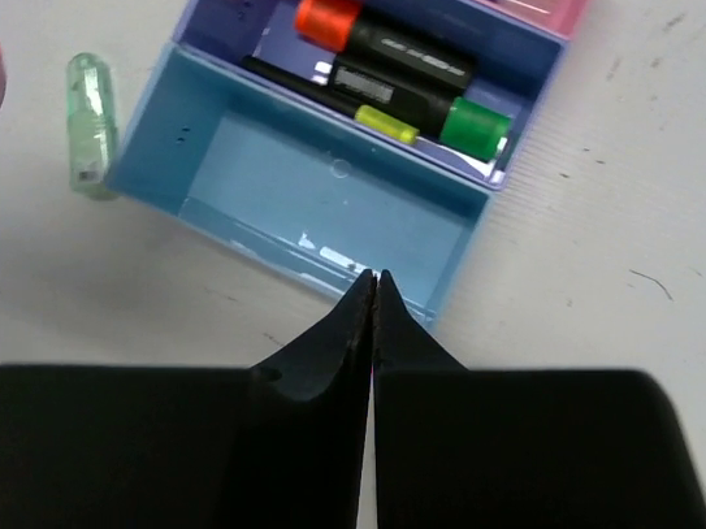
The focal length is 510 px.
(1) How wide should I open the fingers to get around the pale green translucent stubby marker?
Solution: 1.0 inches
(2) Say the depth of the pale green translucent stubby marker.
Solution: 11.8 inches
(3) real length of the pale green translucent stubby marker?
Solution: 3.4 inches
